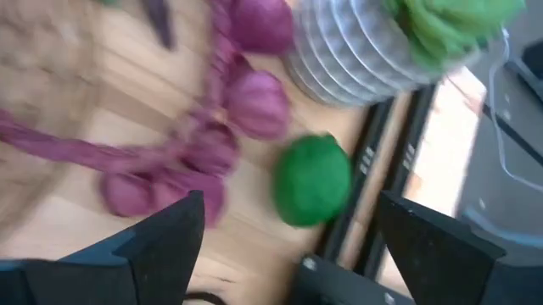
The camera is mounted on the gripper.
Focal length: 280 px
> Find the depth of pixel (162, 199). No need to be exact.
181 mm
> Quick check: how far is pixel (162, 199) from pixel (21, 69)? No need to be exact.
144 mm
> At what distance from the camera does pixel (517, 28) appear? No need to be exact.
2148 mm
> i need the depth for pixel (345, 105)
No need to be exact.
269 mm
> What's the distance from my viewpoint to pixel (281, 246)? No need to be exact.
267 mm
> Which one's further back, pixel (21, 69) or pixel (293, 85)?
pixel (293, 85)
